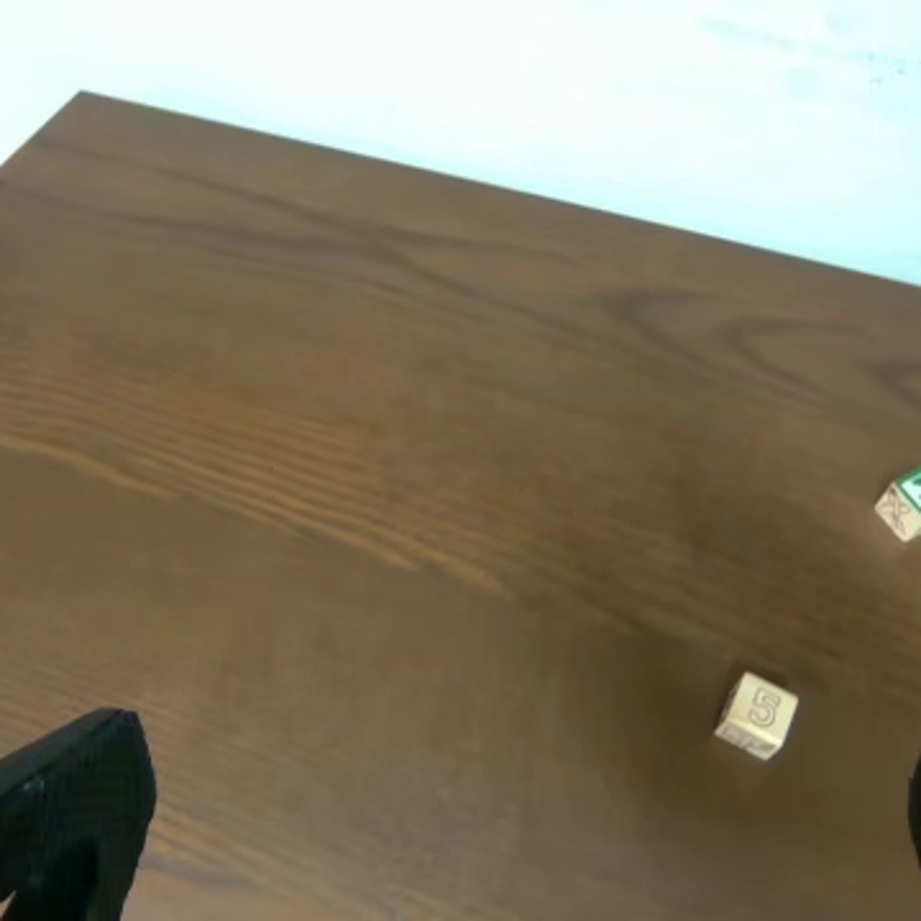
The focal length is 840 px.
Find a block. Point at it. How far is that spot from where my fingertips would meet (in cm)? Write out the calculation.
Where the fingertips would meet: at (517, 755), depth ≈ 9.5 cm
Block: at (761, 704), depth ≈ 42.8 cm
Ahead = object depth − fingertip depth = 42.8 − 9.5 = 33.3 cm
Right of the fingertips ≈ 12.2 cm
Down from the fingertips ≈ 9.2 cm
Distance = √(ahead² + right² + down²) = √(33.3² + 12.2² + 9.2²) = 36.6 cm
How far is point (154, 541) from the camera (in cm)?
49.5
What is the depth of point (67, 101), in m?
0.78
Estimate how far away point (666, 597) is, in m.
0.49
